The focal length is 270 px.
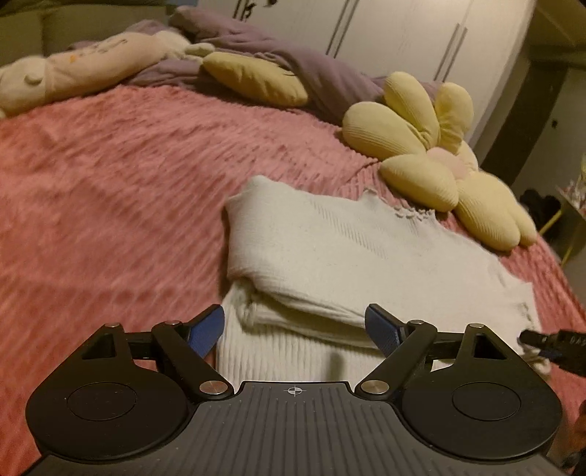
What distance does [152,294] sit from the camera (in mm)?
173

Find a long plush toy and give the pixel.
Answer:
(73, 73)

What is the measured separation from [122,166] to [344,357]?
0.308 m

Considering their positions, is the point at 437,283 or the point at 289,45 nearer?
the point at 437,283

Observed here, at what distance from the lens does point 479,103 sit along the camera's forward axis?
1534 millimetres

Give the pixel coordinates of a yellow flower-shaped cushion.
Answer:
(432, 157)

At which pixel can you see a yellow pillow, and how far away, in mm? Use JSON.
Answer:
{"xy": [256, 78], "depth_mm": 549}

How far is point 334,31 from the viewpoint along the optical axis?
1.531 m

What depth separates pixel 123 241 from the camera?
19.7 centimetres

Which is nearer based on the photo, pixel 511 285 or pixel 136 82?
pixel 511 285

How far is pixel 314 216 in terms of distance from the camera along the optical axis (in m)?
0.271

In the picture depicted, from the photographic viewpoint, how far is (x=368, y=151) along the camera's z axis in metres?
0.523

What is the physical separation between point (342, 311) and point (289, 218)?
10.4 centimetres

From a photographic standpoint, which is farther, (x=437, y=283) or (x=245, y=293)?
(x=437, y=283)

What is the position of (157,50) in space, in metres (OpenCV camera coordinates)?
(-0.367, -0.515, 0.531)

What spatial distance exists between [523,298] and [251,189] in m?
0.406

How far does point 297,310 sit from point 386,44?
2.077m

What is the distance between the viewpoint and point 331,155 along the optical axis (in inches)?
18.48

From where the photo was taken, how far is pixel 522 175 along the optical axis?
7.333 ft

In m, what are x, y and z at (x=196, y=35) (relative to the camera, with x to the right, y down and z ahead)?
(-0.335, -0.707, 0.690)

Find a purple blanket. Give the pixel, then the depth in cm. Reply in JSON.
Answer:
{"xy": [293, 62], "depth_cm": 61.5}

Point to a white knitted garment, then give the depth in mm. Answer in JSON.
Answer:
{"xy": [329, 249], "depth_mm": 242}

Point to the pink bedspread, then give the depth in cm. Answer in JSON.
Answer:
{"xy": [109, 190], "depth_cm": 23.3}
